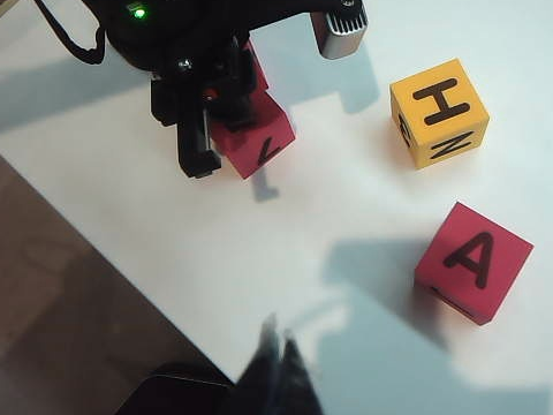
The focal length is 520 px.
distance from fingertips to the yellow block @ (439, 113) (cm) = 27.0
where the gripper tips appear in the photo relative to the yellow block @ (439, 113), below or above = below
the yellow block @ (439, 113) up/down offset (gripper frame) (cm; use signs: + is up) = -8.0
